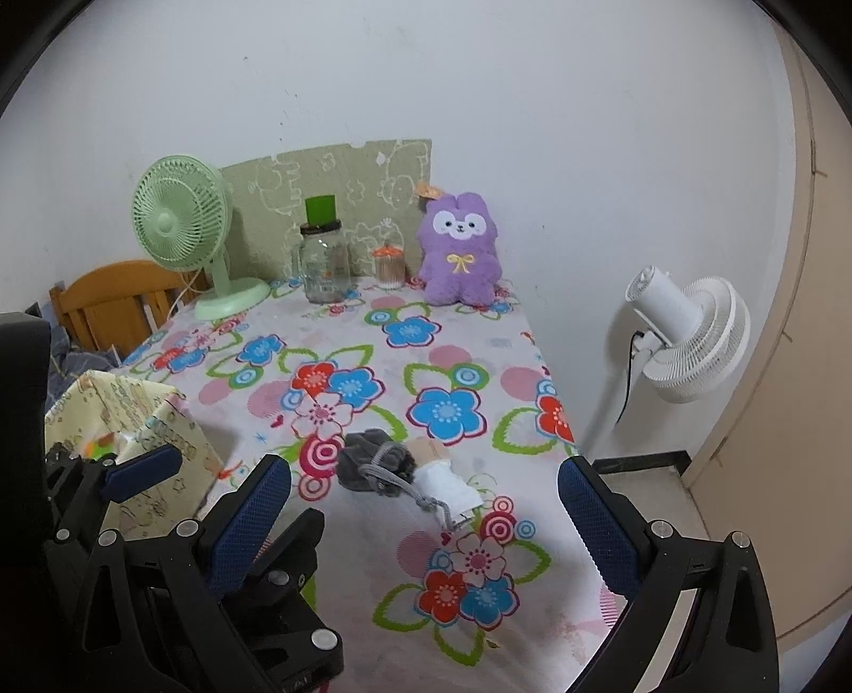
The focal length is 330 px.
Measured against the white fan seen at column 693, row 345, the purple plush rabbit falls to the left in the image.
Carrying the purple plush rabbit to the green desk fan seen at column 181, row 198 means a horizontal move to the left in the frame.
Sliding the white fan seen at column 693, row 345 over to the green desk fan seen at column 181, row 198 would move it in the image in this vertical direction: up.
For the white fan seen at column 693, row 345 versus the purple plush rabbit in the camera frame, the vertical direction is down.
